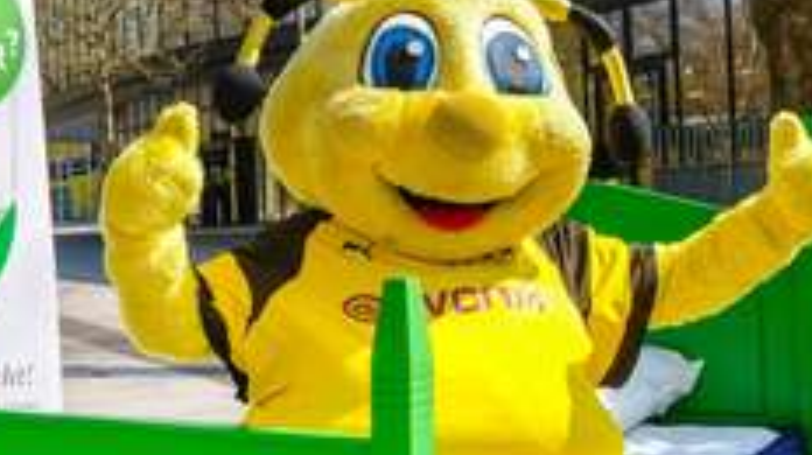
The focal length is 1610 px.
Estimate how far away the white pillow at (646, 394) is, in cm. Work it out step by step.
Endpoints: (617, 424), (702, 360)
Actual span: about 32.6 cm
Apparent span = sqrt((702 - 617)^2 + (424 - 360)^2) = 106 px
Distance from the camera = focal length * actual span / apparent span = 1610 * 32.6 / 106 = 495.2 cm
